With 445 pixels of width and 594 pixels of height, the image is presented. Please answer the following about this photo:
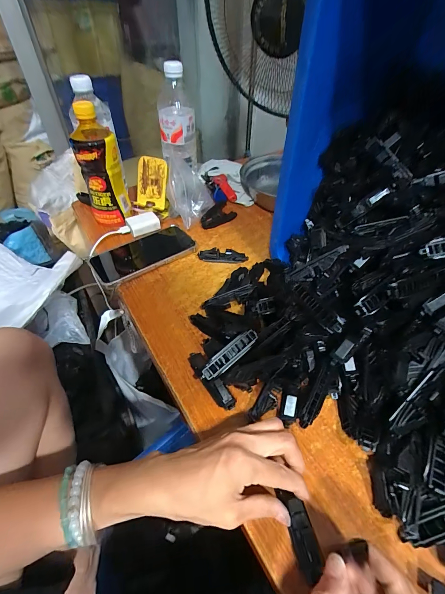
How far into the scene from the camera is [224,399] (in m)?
0.309

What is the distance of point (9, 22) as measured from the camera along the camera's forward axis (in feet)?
2.731

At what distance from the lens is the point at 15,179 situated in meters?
1.154

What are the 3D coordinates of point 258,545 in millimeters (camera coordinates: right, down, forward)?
(29, 200, 236)

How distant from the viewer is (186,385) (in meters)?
0.333

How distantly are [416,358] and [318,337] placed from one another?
9.3 centimetres

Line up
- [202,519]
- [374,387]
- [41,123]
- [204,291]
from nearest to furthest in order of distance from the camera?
[202,519]
[374,387]
[204,291]
[41,123]

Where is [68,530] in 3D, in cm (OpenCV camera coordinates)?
(-11.6, 17.6, 22.0)

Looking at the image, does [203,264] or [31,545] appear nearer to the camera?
[31,545]

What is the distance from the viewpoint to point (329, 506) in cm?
25.6

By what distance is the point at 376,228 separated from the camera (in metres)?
0.373

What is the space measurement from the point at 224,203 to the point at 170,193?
13.3cm

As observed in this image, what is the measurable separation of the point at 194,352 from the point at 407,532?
9.84 inches

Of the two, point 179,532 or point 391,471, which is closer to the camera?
point 391,471

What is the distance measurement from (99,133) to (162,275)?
25.8cm

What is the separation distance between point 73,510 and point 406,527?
0.256 m

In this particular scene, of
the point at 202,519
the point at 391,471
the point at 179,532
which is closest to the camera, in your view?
the point at 202,519

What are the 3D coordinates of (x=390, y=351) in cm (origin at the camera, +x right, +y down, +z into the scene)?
(16.9, 5.4, 29.3)

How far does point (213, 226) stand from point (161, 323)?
246 millimetres

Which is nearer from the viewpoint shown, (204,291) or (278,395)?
(278,395)

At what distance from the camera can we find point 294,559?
229 millimetres

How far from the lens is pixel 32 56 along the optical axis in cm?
91.4

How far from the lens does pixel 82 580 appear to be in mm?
390
